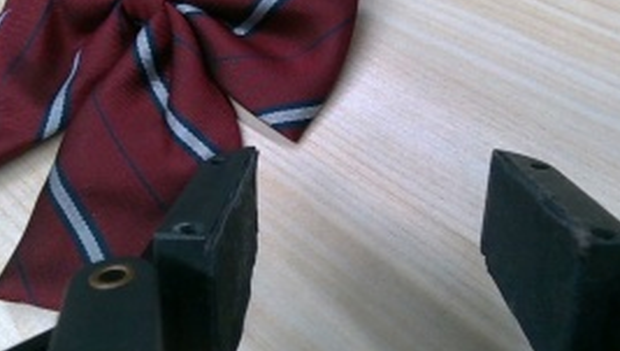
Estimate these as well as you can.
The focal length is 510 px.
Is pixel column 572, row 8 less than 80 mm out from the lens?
nope
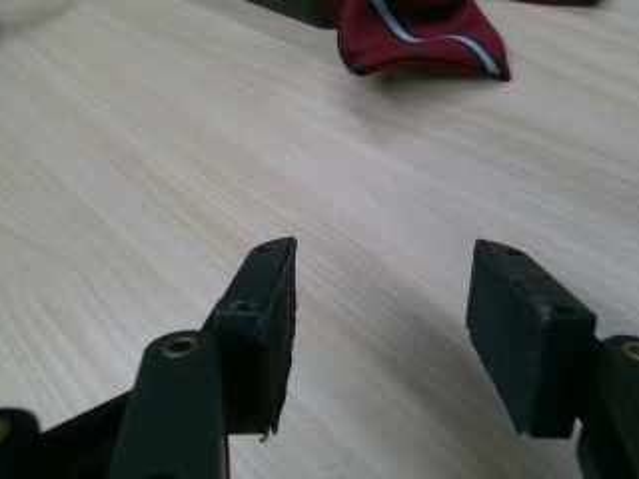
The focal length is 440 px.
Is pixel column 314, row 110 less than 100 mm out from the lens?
nope
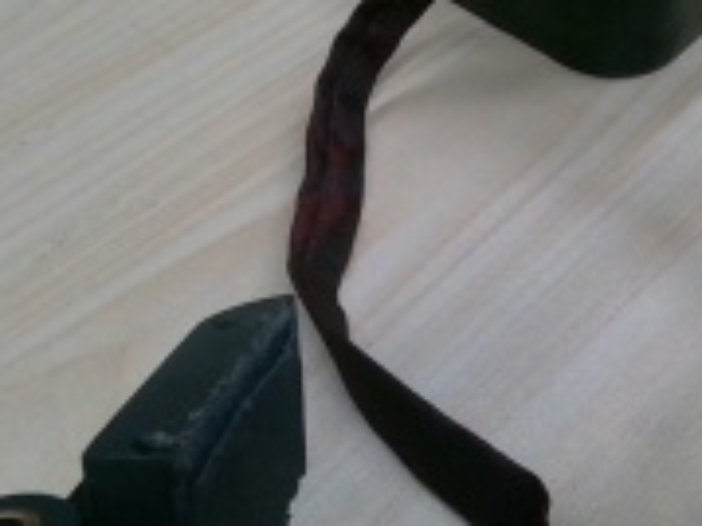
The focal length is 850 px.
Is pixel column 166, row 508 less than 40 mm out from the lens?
nope
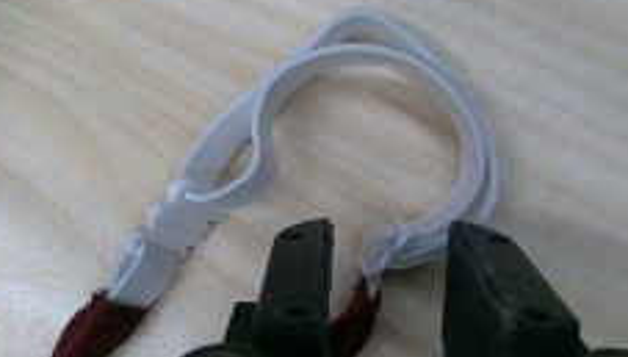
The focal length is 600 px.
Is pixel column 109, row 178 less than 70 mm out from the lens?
nope
